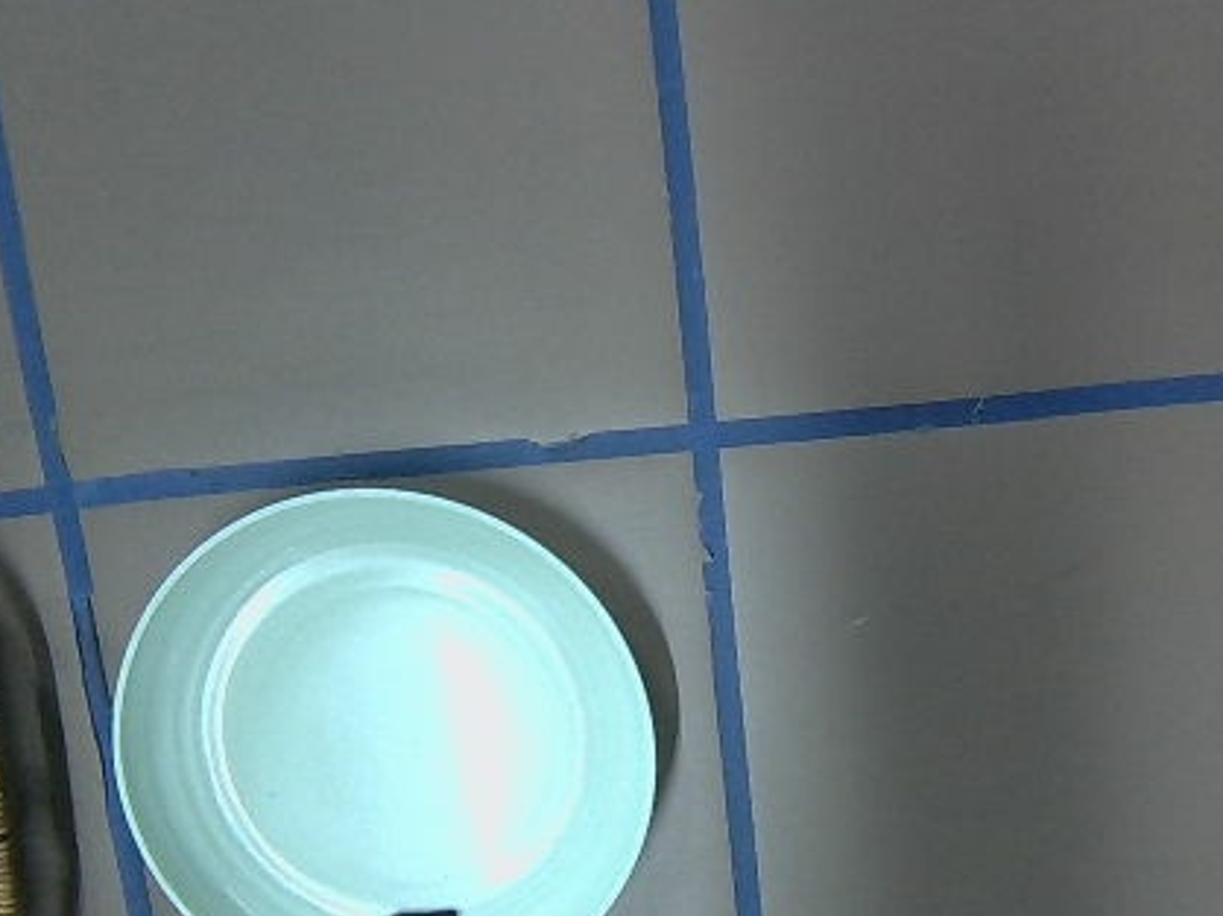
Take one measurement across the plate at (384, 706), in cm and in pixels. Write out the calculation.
Physical size ~ 19.6 cm
Edge pixels: (115, 744), (653, 744)
Size in the image = 653 - 115 = 538 px
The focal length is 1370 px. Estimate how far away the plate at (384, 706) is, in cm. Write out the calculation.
Distance from the camera = focal length * physical size / size in the image = 1370 * 19.6 / 538 = 49.9 cm
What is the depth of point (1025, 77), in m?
0.469
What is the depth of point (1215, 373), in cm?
48.8
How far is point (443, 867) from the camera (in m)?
0.521
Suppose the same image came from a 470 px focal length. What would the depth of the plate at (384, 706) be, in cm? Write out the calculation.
Distance from the camera = focal length * physical size / size in the image = 470 * 19.6 / 538 = 17.1 cm
